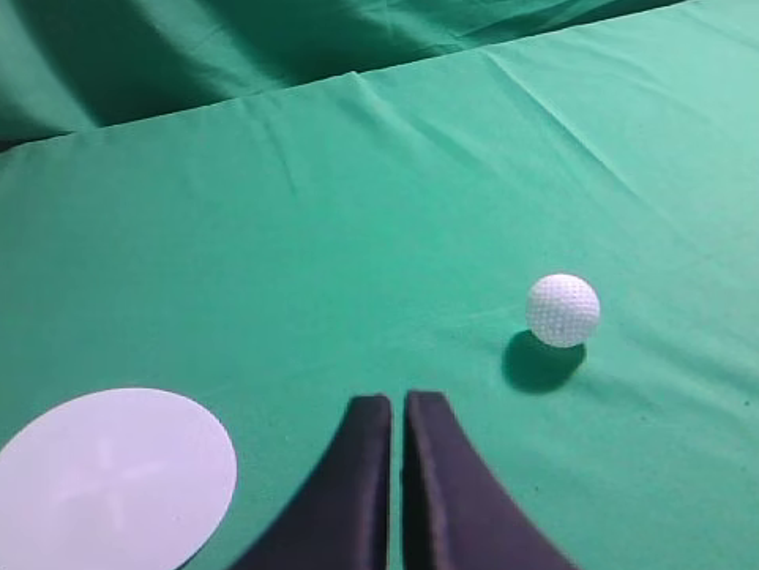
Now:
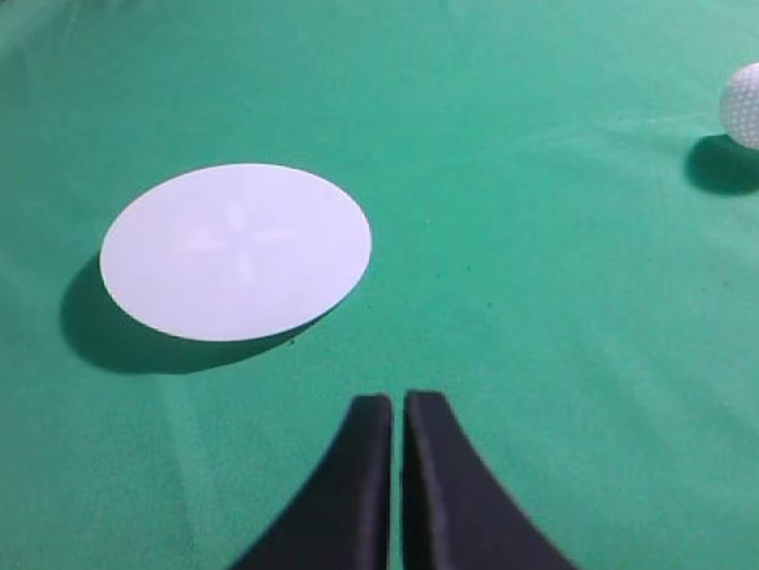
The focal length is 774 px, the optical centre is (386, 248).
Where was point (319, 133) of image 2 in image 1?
[182, 341]
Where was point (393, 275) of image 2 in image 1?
[257, 502]
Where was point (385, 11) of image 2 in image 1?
[239, 195]
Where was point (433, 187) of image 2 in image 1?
[290, 398]
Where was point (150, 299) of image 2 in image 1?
[26, 558]
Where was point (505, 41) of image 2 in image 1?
[349, 229]
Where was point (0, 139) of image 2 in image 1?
out of view
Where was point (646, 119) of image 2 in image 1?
[470, 314]
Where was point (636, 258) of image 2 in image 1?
hidden
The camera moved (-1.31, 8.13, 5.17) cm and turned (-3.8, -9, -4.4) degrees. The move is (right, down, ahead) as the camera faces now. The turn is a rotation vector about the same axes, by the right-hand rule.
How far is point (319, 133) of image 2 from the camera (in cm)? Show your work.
In image 1: (182, 341)
Lens distortion: small
Without the rotation = (182, 341) rotated by (3.8, 9, 4.4) degrees = (304, 277)
Parallax in y = 277 - 133 = 144 px
Pixels from centre = 277 - 248 = 29 px
Depth = (focal length * move down - pixels from centre * move ahead) / parallax = (774 * 8.13 - 29 * 5.17) / 144 = (6292.62 - 149.93) / 144 = 6142.69 / 144 = 42.7 cm
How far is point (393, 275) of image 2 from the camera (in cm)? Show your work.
In image 1: (257, 502)
Lens distortion: small
Without the rotation = (257, 502) rotated by (3.8, 9, 4.4) degrees = (364, 437)
Parallax in y = 437 - 275 = 162 px
Pixels from centre = 437 - 248 = 189 px
Depth = (focal length * move down - pixels from centre * move ahead) / parallax = (774 * 8.13 - 189 * 5.17) / 162 = (6292.62 - 977.13) / 162 = 5315.49 / 162 = 32.8 cm
